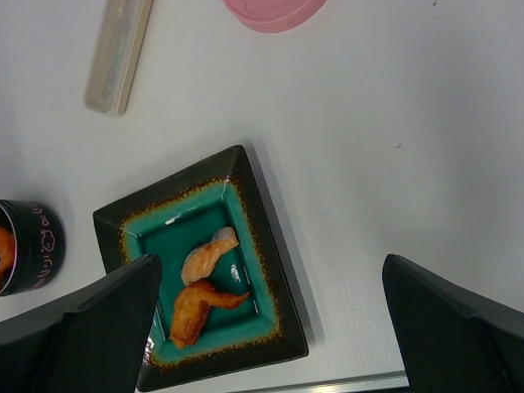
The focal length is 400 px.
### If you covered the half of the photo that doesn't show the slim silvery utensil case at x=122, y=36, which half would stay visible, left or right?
Left

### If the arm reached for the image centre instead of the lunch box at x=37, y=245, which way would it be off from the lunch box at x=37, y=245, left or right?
Right

